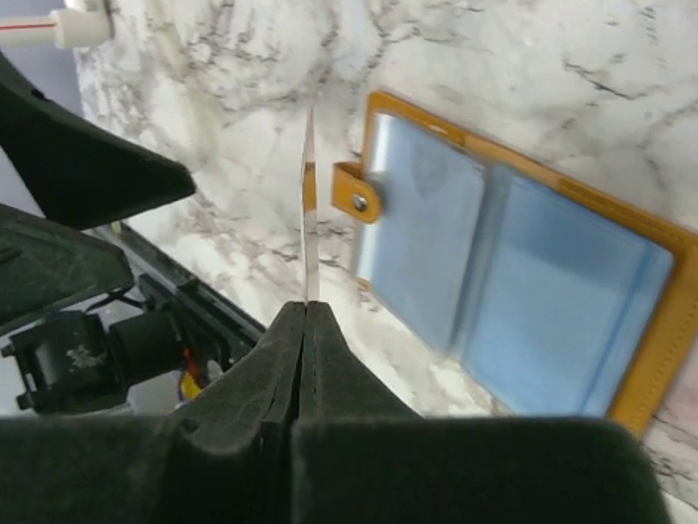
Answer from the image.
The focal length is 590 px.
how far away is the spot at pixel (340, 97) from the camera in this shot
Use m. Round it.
0.29

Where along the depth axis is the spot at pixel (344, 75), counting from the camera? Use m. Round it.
0.28

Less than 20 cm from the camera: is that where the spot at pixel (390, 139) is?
No

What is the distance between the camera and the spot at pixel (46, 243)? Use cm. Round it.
19

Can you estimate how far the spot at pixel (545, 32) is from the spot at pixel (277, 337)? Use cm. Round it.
15

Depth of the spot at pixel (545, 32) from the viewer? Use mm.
195

